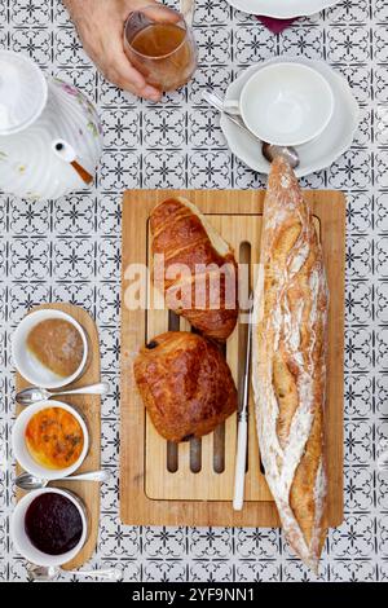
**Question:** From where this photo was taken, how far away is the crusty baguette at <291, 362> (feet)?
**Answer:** 4.5

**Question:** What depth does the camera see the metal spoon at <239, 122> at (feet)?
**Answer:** 4.7

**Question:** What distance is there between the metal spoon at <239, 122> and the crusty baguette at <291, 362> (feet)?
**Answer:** 0.9

